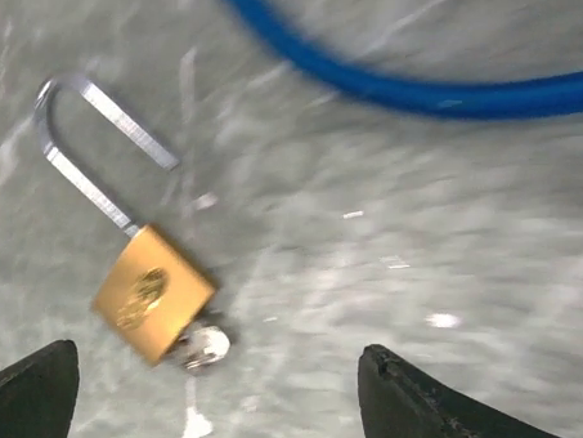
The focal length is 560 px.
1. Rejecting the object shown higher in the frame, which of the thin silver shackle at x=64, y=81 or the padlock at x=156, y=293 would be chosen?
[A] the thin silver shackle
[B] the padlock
B
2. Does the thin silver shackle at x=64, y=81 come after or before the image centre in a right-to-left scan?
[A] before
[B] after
B
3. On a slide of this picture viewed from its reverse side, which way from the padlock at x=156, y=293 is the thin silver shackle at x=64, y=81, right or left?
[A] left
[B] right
B
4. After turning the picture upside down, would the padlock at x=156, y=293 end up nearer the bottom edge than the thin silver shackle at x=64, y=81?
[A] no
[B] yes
A
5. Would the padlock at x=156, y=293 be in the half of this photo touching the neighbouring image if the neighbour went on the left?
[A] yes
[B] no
A
